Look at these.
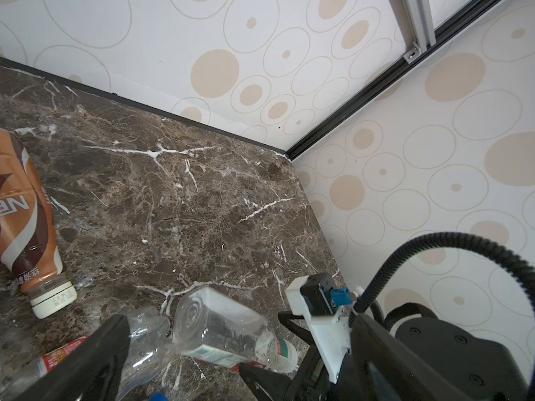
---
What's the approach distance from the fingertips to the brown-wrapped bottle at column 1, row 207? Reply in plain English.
Around 10.5 cm forward.
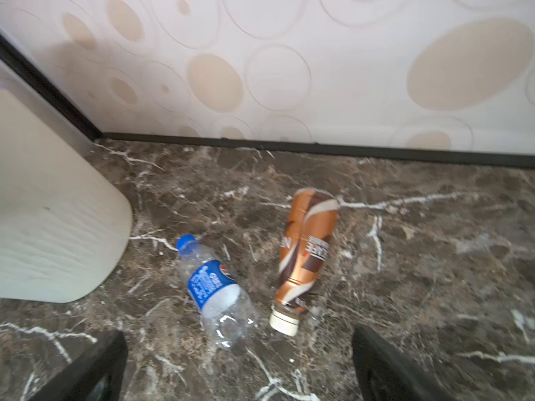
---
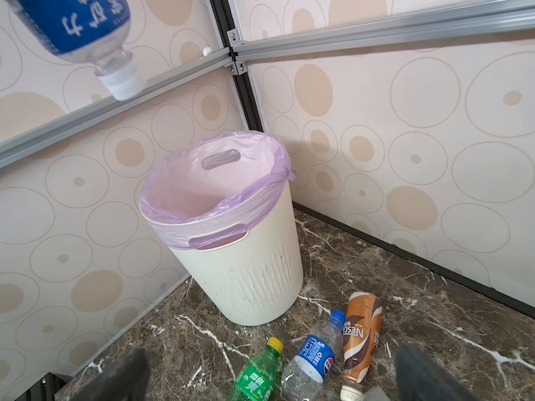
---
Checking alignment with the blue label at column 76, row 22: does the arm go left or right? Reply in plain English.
Left, judging by the image.
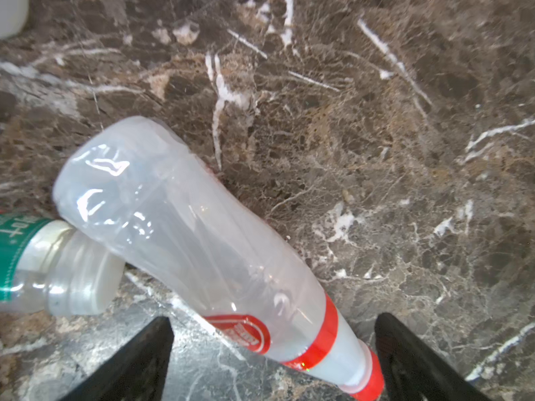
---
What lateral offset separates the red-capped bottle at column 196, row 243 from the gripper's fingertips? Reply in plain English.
For the red-capped bottle at column 196, row 243: 3.3 cm left.
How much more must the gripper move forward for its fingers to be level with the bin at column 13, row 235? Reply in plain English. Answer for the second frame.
16.9 cm.
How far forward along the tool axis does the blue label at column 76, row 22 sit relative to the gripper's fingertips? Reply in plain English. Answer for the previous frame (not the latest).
13.6 cm in the pointing direction.
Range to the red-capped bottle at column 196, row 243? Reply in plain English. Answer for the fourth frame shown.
The red-capped bottle at column 196, row 243 sits about 10.0 cm away.
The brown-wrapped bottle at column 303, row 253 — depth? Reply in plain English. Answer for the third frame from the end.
The brown-wrapped bottle at column 303, row 253 sits about 27.3 cm away.
